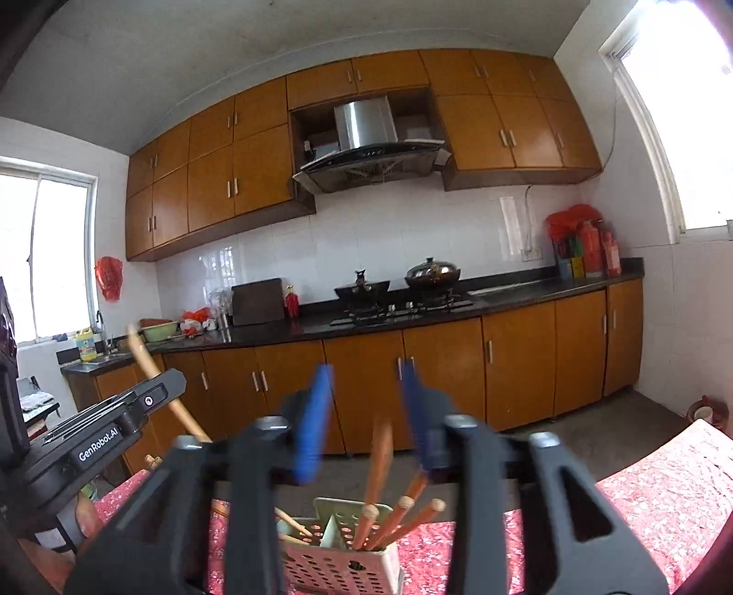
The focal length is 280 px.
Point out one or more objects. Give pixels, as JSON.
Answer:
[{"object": "chopstick", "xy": [380, 457]}]

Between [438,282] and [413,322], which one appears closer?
[413,322]

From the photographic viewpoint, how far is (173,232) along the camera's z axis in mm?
1656

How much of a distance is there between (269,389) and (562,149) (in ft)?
7.557

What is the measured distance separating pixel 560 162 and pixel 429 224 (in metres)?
1.022

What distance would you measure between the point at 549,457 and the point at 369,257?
6.076ft

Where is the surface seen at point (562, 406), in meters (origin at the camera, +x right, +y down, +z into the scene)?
(1.127, 0.623, 1.246)

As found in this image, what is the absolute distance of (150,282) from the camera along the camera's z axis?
2046 mm

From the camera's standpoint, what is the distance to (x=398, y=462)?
1.312 metres

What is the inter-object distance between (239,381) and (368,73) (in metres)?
2.053

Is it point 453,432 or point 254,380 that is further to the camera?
point 254,380

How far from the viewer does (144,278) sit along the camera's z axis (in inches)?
78.01

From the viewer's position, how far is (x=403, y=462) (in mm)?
1307

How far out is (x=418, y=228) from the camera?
72.19 inches

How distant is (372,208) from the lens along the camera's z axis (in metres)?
1.865

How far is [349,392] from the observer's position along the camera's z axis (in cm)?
136.9

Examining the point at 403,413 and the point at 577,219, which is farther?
the point at 577,219

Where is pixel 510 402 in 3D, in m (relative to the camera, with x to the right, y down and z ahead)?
(0.764, 0.555, 1.284)
